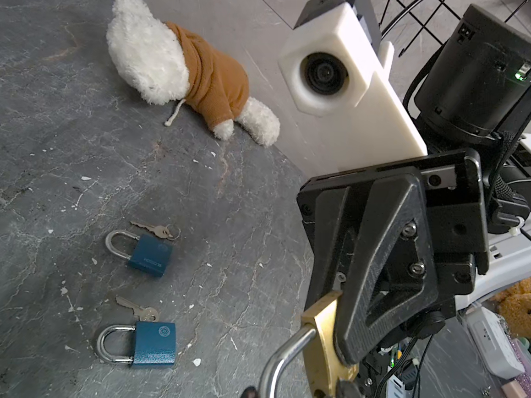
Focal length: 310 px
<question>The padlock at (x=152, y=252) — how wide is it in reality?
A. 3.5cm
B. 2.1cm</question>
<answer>A. 3.5cm</answer>
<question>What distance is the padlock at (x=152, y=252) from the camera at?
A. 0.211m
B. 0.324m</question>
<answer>B. 0.324m</answer>
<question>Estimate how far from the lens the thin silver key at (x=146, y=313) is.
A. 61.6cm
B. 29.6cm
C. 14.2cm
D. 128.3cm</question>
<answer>B. 29.6cm</answer>
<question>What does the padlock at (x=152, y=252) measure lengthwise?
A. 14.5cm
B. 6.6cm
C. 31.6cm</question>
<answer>B. 6.6cm</answer>
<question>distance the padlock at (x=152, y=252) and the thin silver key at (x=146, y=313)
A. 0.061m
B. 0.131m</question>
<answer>A. 0.061m</answer>
